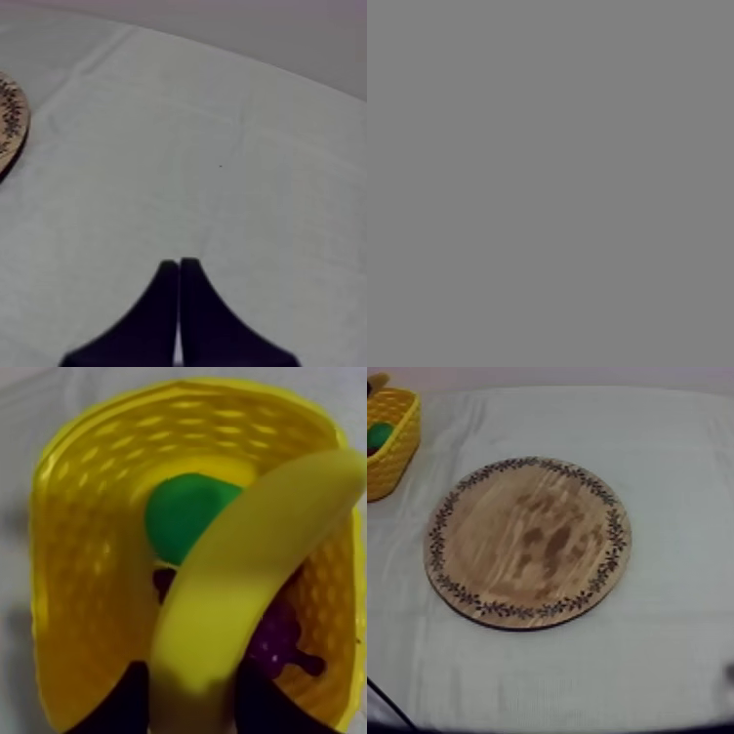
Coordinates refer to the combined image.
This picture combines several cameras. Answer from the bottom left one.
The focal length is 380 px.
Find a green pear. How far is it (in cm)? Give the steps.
Pixel: (182, 513)
Endpoints: (151, 545), (208, 476)
Size in pixels = √((208 - 151)² + (545 - 476)²) = 89 px
Physical size ≈ 6.4 cm
Distance from the camera = focal length × physical size / size in pixels = 380 × 6.4 / 89 = 27.3 cm
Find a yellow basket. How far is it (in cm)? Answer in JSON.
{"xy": [75, 562], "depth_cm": 25.1}
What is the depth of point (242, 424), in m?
0.239
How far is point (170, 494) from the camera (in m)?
0.259
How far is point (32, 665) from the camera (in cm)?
32.7
